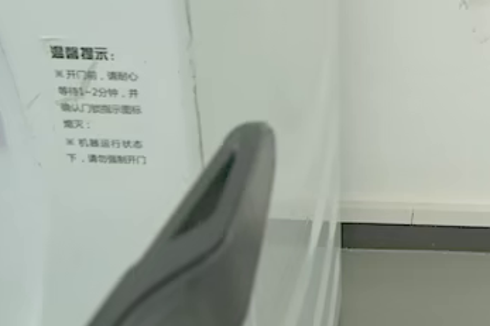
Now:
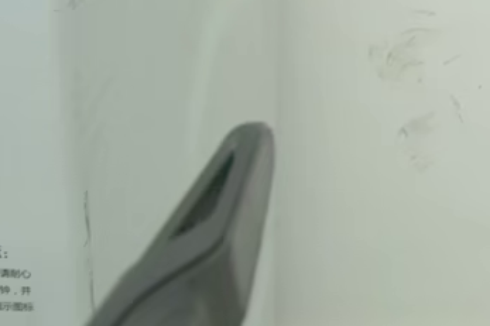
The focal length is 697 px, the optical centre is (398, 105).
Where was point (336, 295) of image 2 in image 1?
[397, 167]
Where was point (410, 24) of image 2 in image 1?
out of view
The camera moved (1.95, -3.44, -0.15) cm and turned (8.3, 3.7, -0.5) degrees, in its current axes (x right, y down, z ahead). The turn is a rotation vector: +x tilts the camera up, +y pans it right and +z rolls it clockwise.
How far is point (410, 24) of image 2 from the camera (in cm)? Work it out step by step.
In image 1: out of view, so can't triangulate
Depth by eye ≈ 87.2 cm
